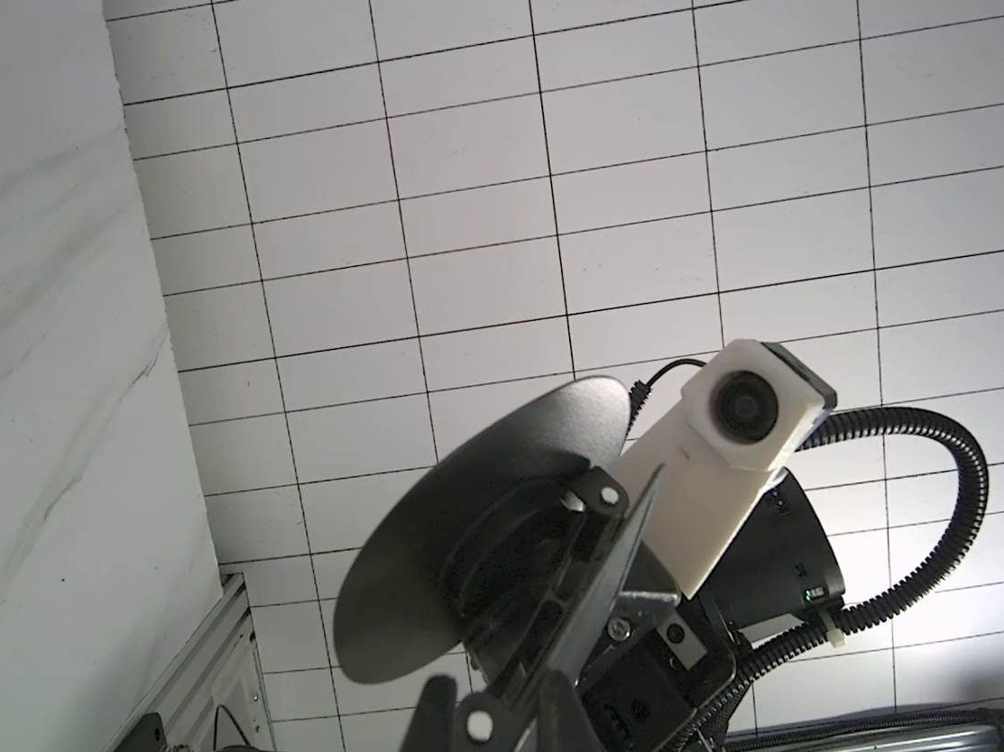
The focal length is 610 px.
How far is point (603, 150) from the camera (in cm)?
65.3
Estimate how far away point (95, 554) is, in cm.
49.6
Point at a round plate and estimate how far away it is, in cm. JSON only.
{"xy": [393, 624], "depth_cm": 14.1}
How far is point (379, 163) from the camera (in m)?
0.656
